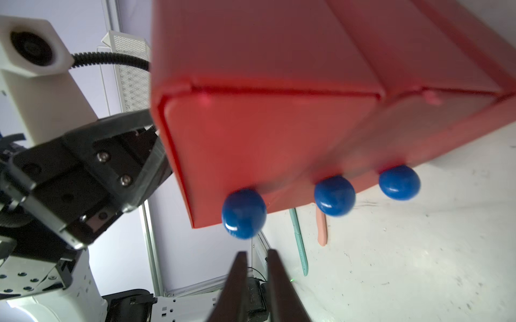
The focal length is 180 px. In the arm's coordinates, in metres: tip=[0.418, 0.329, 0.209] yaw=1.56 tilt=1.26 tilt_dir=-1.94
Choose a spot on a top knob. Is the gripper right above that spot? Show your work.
Top knob: at (244, 213)
Where the gripper would land: (465, 213)
Offset right in the image ≈ -0.020 m
Offset up in the image ≈ 0.016 m
Image right, in the arm's axes = (cos(yaw), sin(yaw)) = (cos(1.56), sin(1.56)) = (0.011, 1.000)
Image up, in the arm's axes = (-sin(yaw), cos(yaw)) = (-1.000, 0.011)
Move = offset right × image right + offset up × image up = -0.020 × (0.011, 1.000) + 0.016 × (-1.000, 0.011) = (-0.016, -0.020) m
New position = tip + move = (0.418, 0.329) + (-0.016, -0.020) = (0.402, 0.309) m
Distance to move = √((-0.016)² + (-0.020)²) = 0.026 m
Lined up (within 0.02 m)? 0.026 ≥ 0.02, so no
